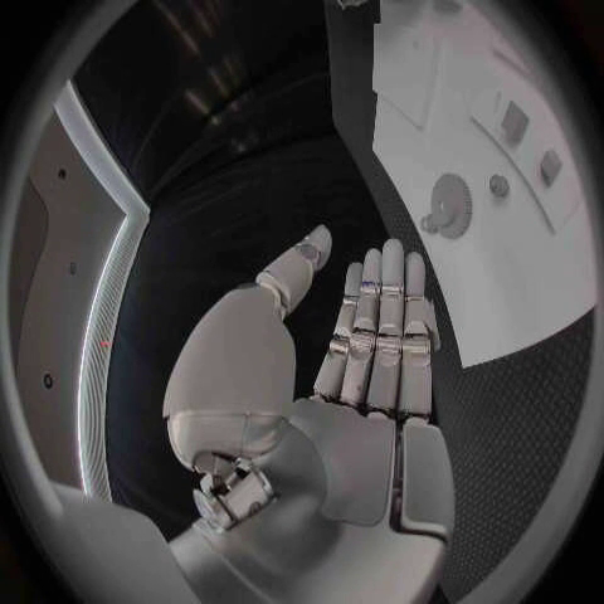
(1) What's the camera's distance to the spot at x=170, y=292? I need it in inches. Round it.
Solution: It's about 34 in away.
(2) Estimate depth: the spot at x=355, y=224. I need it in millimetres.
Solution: Roughly 794 mm from the viewpoint.
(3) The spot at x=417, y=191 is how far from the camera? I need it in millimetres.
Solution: Roughly 202 mm.
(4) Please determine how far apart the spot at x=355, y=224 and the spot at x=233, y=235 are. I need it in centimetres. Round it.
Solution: Roughly 66 cm.
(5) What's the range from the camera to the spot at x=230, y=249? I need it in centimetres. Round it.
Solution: The spot at x=230, y=249 sits about 86 cm away.
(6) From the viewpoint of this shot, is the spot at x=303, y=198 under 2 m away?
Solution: Yes.
